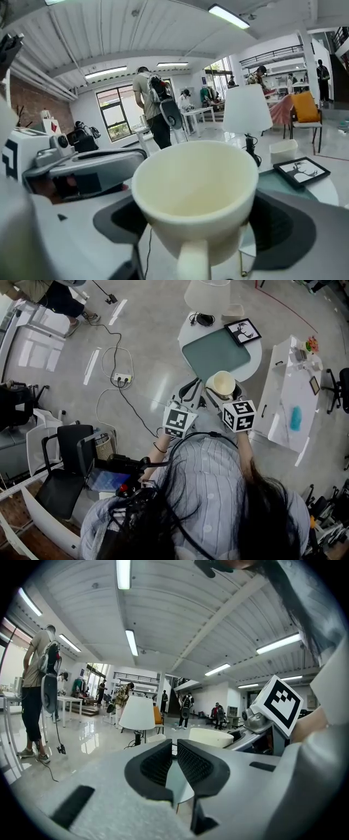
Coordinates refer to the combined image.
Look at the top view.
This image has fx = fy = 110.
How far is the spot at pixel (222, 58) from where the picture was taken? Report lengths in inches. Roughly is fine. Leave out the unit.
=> 131
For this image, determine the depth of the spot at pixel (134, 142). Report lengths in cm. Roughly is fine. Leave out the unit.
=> 452
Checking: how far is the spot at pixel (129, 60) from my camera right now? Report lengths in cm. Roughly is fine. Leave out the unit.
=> 286
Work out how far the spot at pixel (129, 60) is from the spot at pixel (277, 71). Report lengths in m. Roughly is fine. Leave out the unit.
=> 4.35
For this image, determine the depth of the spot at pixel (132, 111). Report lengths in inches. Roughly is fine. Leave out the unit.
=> 177
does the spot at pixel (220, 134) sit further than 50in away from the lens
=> yes
